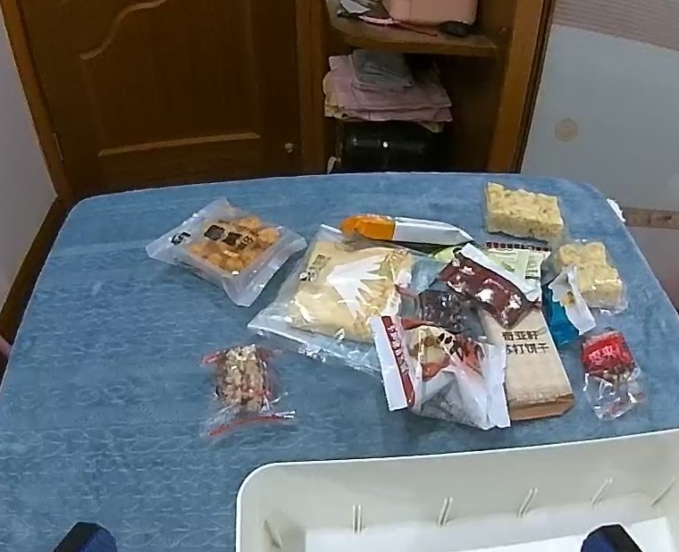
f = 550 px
Is the spot at pixel 258,143 further away from the camera than the spot at pixel 480,528?
=> yes
Distance from the spot at pixel 11,487 to the spot at pixel 513,422? A rough figure will do.
=> 40 cm
Quick sanity check: the spot at pixel 634,106 more than 40 cm out from the camera?
=> yes
In this picture, how far from the camera is the spot at pixel 243,295? A rough figure will do.
=> 47 cm
